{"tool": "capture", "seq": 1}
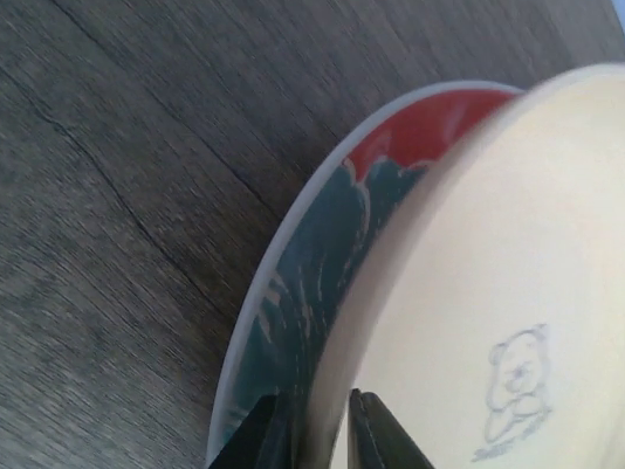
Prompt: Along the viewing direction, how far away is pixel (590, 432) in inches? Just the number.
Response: 6.5

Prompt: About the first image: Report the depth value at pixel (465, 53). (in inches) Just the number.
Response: 7.7

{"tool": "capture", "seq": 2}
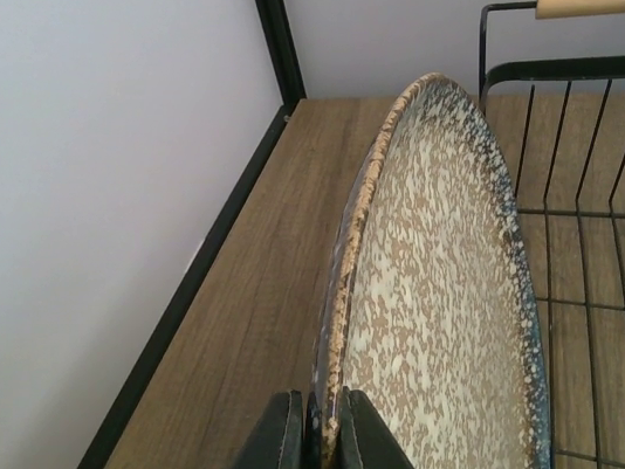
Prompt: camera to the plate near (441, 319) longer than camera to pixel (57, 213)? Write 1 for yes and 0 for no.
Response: 0

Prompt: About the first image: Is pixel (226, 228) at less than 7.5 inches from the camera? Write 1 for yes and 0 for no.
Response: 1

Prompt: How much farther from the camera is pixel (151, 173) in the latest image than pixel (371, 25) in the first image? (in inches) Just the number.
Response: 10.2

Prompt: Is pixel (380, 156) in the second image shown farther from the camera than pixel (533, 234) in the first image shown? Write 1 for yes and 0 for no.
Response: 0

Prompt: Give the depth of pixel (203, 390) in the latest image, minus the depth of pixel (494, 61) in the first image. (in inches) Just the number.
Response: 7.1

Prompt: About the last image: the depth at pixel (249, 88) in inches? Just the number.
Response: 23.5

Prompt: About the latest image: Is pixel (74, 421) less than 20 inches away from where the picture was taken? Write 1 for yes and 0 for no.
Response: 1

